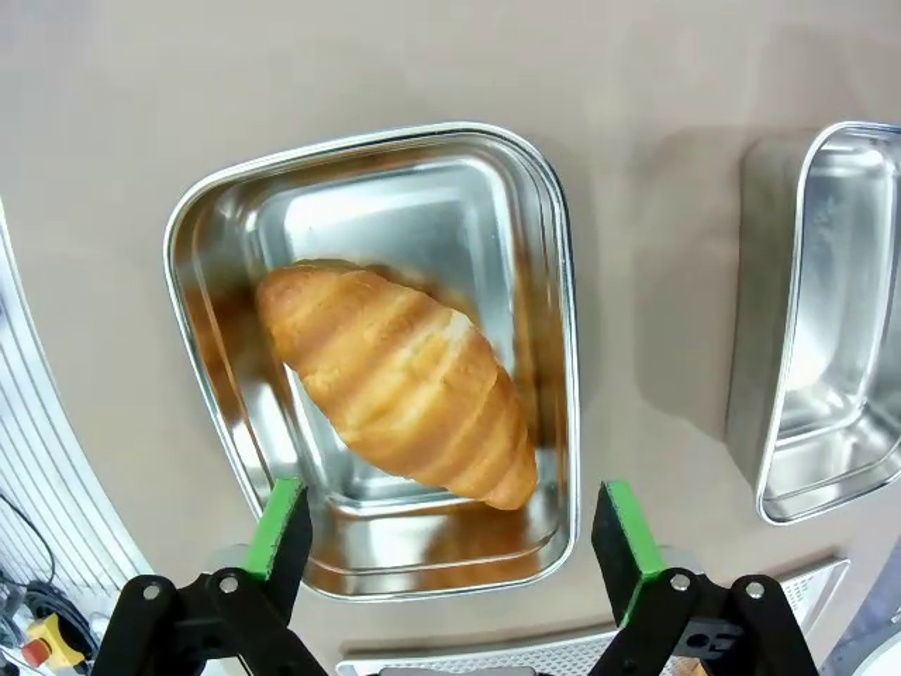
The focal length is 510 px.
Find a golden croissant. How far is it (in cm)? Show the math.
Location: (411, 386)
Edge pixels: (338, 434), (475, 327)
Span in pixels = √((475 - 338)² + (434 - 327)²) = 174 px
Physical span ≈ 6.5 cm
Distance = focal length × physical span / span in pixels = 510 × 6.5 / 174 = 19.1 cm
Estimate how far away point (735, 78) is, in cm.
17.4
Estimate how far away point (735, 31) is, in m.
0.17
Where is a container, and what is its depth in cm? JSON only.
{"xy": [452, 207], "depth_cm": 19.4}
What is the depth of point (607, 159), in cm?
19.0
